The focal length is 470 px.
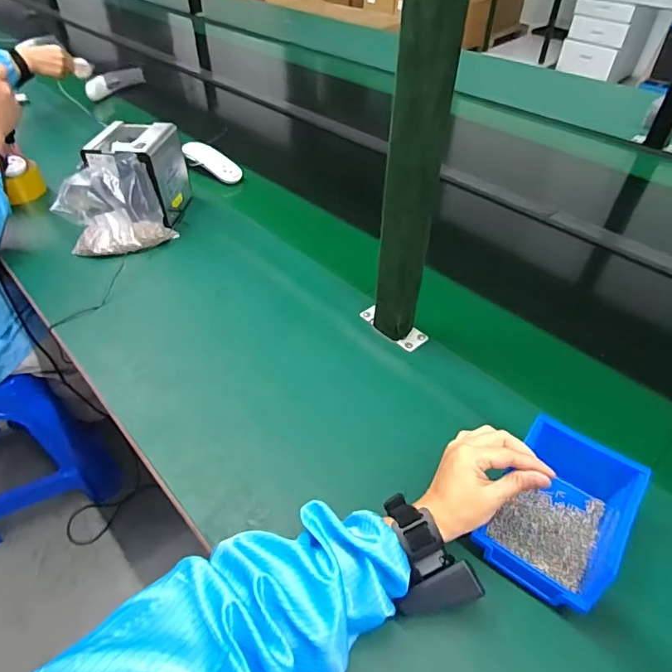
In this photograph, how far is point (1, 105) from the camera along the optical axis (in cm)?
79.8

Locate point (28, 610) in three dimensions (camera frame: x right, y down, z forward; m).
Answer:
(-0.691, 0.616, 1.020)

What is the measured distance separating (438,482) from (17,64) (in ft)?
4.441

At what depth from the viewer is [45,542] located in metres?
1.118

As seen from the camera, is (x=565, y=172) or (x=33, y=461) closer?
(x=33, y=461)

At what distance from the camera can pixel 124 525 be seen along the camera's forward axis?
1.161 metres

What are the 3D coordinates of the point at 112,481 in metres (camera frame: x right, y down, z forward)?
(-0.580, 0.378, 1.192)

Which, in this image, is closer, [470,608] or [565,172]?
[470,608]

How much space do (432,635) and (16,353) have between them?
0.899 meters

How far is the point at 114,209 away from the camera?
0.787 meters

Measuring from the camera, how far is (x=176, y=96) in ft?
6.062

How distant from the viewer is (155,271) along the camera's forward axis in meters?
0.771

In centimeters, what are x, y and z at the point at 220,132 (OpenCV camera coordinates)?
(-50.0, -87.9, 204.7)

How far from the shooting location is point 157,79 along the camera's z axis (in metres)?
1.773

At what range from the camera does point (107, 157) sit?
765 millimetres

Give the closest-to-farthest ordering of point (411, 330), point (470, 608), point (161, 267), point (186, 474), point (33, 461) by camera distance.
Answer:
point (470, 608), point (186, 474), point (411, 330), point (161, 267), point (33, 461)

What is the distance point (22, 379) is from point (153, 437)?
61.7cm

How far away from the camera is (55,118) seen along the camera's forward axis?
1.325 meters

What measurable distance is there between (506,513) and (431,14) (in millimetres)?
457

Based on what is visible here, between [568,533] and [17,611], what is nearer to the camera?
[568,533]

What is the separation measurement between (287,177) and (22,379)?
5.395ft

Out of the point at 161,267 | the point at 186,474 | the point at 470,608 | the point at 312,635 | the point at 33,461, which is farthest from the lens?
the point at 33,461

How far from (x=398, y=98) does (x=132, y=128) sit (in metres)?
0.602
